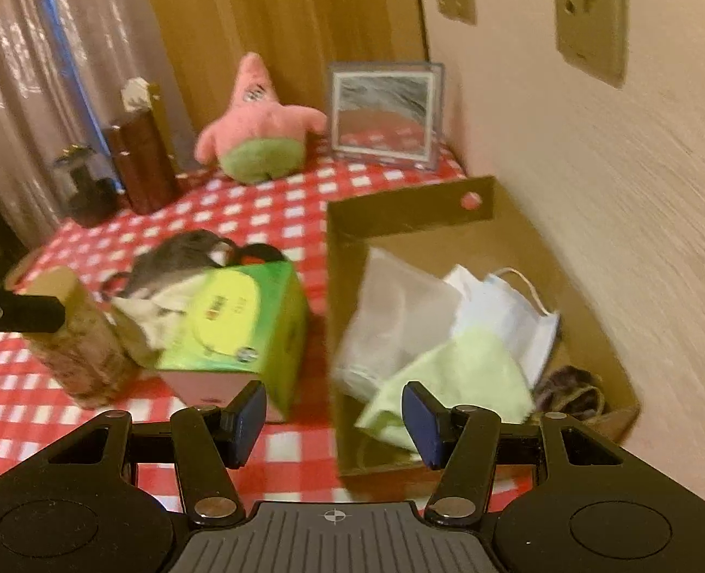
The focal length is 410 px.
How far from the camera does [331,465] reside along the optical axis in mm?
305

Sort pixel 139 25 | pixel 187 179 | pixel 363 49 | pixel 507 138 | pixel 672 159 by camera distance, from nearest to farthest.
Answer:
pixel 672 159 → pixel 507 138 → pixel 363 49 → pixel 187 179 → pixel 139 25

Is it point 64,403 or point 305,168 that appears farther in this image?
point 305,168

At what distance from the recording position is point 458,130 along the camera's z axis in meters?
0.641

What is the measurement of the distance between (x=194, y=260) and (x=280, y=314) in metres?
0.221

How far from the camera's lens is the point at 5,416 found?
377 millimetres

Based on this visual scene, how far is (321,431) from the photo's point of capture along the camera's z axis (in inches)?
12.98

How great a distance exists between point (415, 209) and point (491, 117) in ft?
0.521

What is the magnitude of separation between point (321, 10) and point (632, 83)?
0.647 m

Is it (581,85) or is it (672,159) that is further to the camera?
(581,85)

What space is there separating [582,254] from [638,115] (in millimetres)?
141

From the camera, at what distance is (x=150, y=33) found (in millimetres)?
1290

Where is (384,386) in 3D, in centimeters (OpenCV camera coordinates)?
(2.4, 7.3, 29.4)

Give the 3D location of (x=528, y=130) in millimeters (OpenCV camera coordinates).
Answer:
(179, -157, 364)

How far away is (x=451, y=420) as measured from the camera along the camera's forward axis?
0.353 feet

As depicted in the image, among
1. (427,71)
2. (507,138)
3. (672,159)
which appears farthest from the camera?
(427,71)

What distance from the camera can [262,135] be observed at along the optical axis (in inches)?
25.50

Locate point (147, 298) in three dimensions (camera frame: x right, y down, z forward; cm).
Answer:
(-21.9, 1.2, 39.9)

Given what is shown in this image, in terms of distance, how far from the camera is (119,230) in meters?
0.700

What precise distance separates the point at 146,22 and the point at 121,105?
0.400 meters

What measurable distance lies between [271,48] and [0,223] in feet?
7.391

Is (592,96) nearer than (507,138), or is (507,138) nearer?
(592,96)

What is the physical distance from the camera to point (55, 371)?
0.341 m
